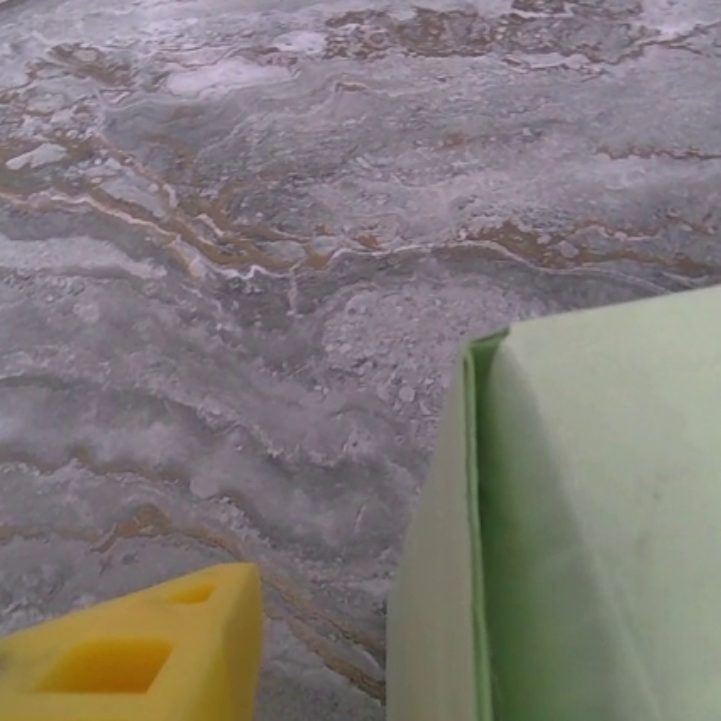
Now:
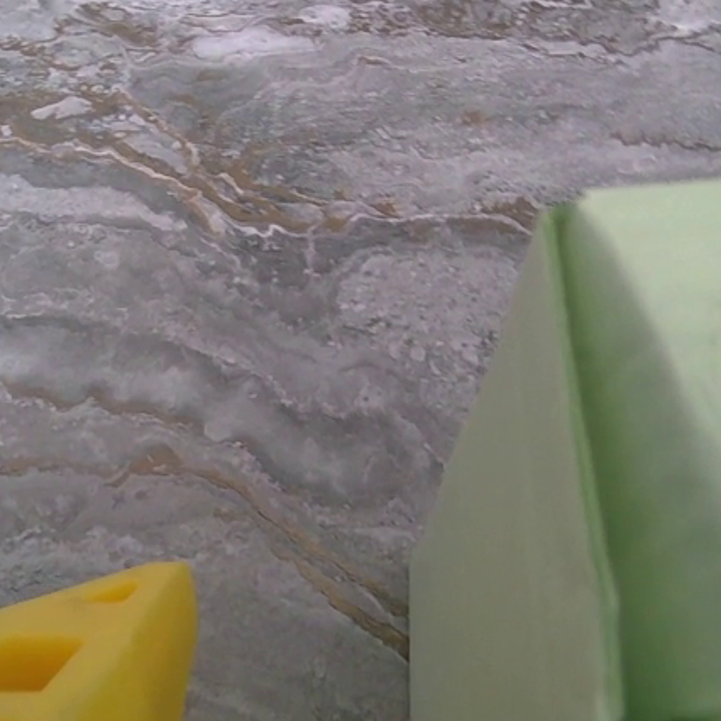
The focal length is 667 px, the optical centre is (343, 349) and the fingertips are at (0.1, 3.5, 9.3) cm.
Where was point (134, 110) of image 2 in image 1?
[110, 154]
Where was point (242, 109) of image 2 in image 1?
[219, 145]
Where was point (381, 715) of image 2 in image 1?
out of view
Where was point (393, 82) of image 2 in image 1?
[372, 107]
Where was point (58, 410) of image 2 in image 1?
[42, 474]
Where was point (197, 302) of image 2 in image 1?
[179, 351]
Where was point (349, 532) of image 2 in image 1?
[342, 586]
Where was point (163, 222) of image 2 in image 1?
[142, 270]
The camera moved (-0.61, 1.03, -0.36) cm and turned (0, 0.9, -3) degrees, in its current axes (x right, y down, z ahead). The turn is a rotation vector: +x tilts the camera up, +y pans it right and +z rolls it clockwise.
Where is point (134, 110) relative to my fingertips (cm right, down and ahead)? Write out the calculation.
Same point in image 1: (110, 154)
Lens distortion: small
Without the rotation = (110, 154) rotated by (0, -0.9, 3) degrees = (109, 141)
Parallax in y = 141 - 110 = 31 px
Pixels from centre = 141 - 349 = -208 px
Depth = (focal length * move down - pixels from centre * move ahead) / parallax = (667 * 1.03 - (-208) * (-0.36)) / 31 = (687.01 - 74.88) / 31 = 612.13 / 31 = 19.7 cm
Right of the camera = (x - centre x) * depth / focal length = (134 - 343) * 19.7 / 667 = -6.2 cm
Down from the camera = (y - centre y) * depth / focal length = (110 - 349) * 19.7 / 667 = -7.1 cm
From the fingertips = (right, down, depth) - fingertips = (-6.2, -7.1, 19.7) - (0.1, 3.5, 9.3) = (-6.3, -10.6, 10.4) cm
Between the fingers? no
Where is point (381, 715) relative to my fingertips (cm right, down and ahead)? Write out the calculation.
Same point in image 1: out of view, so can't triangulate
Estimated depth ~ 12.3 cm
Right of the camera = (x - centre x) * depth / focal length = (381 - 343) * 12.3 / 667 = 0.7 cm
Down from the camera = (y - centre y) * depth / focal length = (715 - 349) * 12.3 / 667 = 6.7 cm
From the fingertips = (right, down, depth) - fingertips = (0.7, 6.7, 12.3) - (0.1, 3.5, 9.3) = (0.6, 3.2, 3.0) cm
Between the fingers? no
